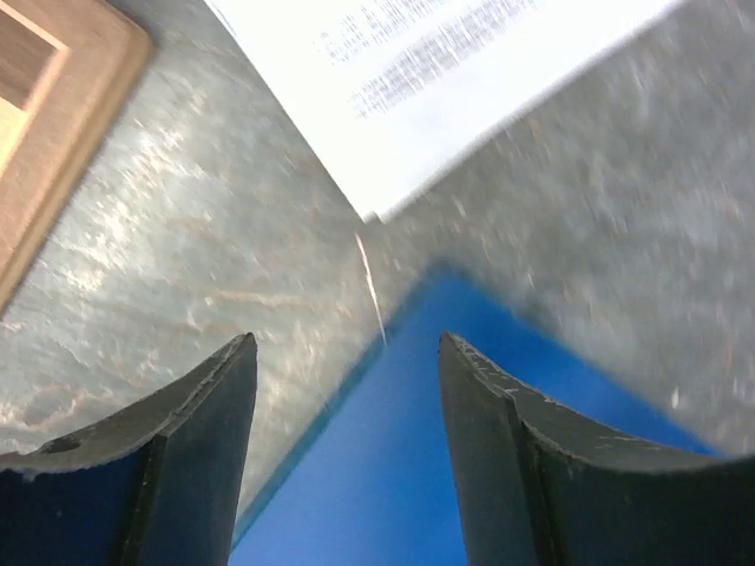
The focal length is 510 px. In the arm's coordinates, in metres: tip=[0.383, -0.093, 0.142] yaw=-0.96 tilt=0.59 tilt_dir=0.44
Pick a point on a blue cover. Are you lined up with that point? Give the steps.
Blue cover: at (361, 509)
Where the gripper would land: (321, 248)
Gap right in the image: about 0.023 m
Gap up in the image: about -0.178 m
Image right, in the arm's axes = (cos(yaw), sin(yaw)) = (cos(-0.96), sin(-0.96)) = (0.574, -0.819)
Image up, in the arm's axes = (-sin(yaw), cos(yaw)) = (0.819, 0.574)
Move = gap right * image right + gap up * image up = 0.023 * (0.574, -0.819) + (-0.178) * (0.819, 0.574) = (-0.133, -0.121) m
Target = tip + move = (0.383, -0.093) + (-0.133, -0.121) = (0.250, -0.214) m
Length of the move = sqrt((-0.133)^2 + (-0.121)^2) = 0.180 m
Lined up (within 0.02 m)? 0.180 >= 0.02, so no
